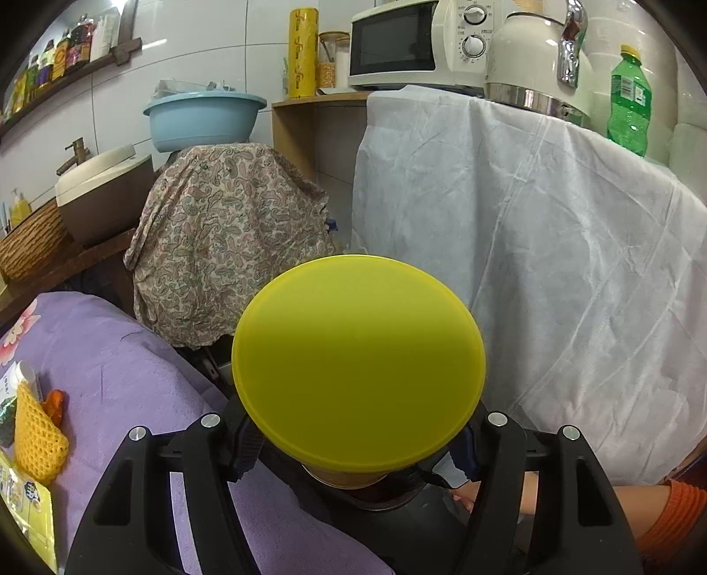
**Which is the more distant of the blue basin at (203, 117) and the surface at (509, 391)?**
The blue basin at (203, 117)

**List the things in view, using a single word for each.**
Lid, gripper, microwave, basin, bottles, cloth, sheet, kettle, basket, shelf, hand

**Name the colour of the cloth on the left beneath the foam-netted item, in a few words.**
Light purple

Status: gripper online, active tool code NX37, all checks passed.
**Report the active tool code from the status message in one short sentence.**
The active tool code is NX37.

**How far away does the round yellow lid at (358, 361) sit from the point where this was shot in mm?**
~77 mm

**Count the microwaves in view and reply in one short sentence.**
There is one microwave in view.

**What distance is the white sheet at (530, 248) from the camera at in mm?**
~263 mm

